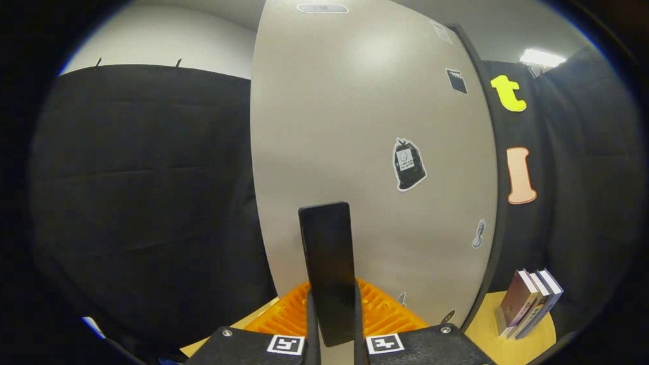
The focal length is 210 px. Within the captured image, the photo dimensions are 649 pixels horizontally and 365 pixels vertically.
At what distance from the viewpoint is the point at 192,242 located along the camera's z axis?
87.7 cm

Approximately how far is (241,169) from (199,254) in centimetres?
60.7

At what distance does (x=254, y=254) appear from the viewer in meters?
1.137

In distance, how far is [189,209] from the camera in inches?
35.14

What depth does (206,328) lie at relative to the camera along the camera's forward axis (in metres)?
0.743

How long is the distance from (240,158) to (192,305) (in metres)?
1.018

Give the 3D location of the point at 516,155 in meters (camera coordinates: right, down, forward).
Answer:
(0.837, -0.153, 0.639)

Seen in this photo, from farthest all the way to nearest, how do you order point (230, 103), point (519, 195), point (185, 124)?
point (230, 103)
point (185, 124)
point (519, 195)

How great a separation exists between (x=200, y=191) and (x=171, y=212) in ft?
0.693

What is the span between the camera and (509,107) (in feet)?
2.127

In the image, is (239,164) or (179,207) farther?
(239,164)

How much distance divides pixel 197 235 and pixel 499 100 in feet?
5.530

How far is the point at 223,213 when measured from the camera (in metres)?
1.058

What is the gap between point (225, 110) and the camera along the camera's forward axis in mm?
1157

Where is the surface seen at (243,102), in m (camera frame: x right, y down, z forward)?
(-0.563, -0.638, 1.293)

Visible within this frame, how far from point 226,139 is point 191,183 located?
0.381 meters

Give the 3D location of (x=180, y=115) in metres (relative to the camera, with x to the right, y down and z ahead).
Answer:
(-0.747, -0.405, 0.853)

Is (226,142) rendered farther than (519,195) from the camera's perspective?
Yes

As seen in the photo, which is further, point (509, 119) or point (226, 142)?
point (226, 142)

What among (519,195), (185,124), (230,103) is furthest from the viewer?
(230,103)

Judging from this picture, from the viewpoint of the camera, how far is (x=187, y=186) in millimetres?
899

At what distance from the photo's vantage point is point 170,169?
81.6 cm

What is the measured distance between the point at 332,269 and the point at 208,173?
43.48 inches
